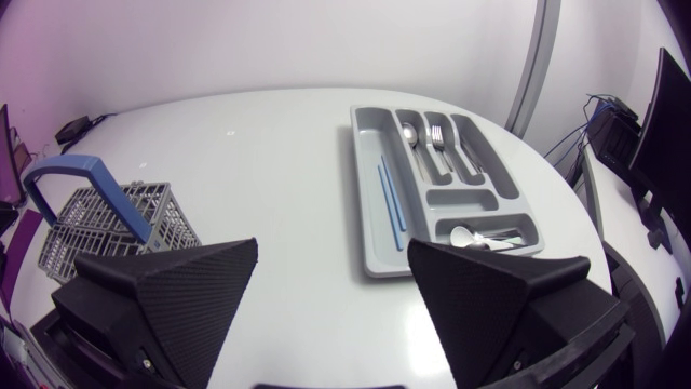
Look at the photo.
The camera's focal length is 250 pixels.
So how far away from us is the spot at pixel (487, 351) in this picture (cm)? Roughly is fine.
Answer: Around 4 centimetres
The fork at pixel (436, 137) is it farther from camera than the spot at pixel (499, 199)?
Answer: Yes
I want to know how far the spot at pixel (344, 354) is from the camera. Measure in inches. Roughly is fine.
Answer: Around 8 inches
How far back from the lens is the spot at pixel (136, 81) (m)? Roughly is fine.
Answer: Around 0.64 metres
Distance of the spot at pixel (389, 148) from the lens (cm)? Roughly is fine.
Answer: Around 48 centimetres
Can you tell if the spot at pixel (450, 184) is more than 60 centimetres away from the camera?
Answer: No
